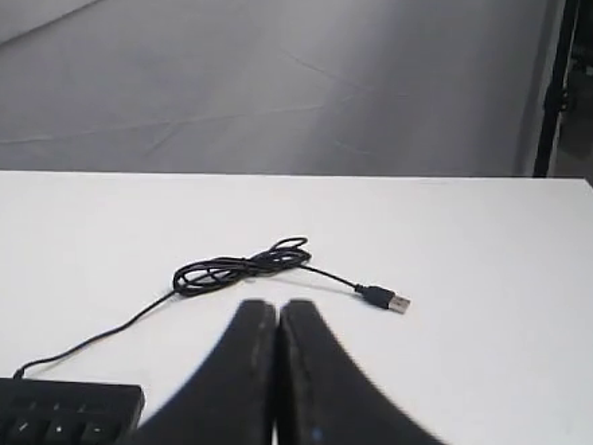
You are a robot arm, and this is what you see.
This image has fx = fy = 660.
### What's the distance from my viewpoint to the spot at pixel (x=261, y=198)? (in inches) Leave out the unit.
26.3

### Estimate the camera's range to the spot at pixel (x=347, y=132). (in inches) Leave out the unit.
47.0

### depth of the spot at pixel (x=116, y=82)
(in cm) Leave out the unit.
115.4

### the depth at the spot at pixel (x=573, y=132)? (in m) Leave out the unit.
3.179

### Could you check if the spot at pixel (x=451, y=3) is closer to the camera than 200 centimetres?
Yes.

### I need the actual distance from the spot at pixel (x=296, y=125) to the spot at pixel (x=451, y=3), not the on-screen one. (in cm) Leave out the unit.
32.9

